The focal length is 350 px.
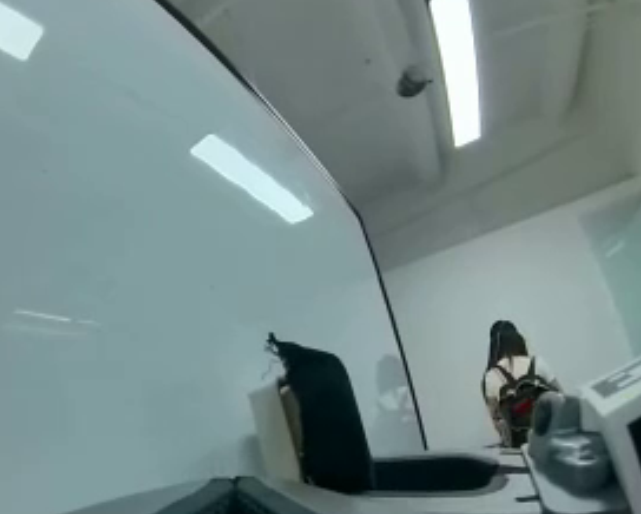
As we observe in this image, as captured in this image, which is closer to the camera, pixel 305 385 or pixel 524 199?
pixel 305 385

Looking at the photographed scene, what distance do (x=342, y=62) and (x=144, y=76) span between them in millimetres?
2533

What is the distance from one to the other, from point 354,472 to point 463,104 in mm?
2662

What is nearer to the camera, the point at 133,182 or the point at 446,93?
the point at 133,182

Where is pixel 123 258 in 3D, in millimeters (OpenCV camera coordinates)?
(-89, -2, 147)

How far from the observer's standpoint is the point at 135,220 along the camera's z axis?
6.53 inches

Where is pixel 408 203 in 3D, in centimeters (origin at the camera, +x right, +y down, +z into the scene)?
(95.3, -57.6, 393.5)

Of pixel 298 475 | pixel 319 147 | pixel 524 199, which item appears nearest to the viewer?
pixel 298 475

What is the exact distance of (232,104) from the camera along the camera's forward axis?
1.254 ft

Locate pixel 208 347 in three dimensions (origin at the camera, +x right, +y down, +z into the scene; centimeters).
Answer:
(-5.9, 4.8, 17.8)

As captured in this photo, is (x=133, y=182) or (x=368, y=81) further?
(x=368, y=81)

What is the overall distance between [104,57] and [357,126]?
3.00m

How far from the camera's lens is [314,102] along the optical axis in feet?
8.77

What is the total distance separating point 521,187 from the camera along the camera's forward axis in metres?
3.62

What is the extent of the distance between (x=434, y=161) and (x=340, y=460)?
3830 millimetres

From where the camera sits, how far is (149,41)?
267 mm

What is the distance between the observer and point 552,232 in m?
3.38

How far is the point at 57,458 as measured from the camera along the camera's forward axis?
3.16 inches

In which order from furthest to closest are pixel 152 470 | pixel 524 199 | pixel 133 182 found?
pixel 524 199, pixel 133 182, pixel 152 470

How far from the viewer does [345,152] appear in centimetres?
322.9

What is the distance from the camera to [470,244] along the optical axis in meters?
3.58

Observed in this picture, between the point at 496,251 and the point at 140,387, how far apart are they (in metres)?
3.79

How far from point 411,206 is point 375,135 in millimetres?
1036
